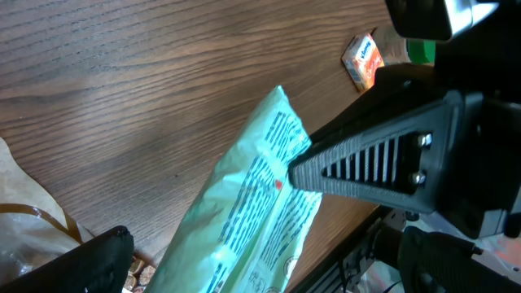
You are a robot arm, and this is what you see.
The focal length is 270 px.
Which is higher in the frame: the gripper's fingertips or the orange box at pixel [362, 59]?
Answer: In the frame, the orange box at pixel [362, 59] appears higher than the gripper's fingertips.
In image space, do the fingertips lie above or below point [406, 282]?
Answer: The fingertips appear above point [406, 282] in the picture.
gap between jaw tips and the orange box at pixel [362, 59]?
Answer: Around 13.8 in to the orange box at pixel [362, 59].
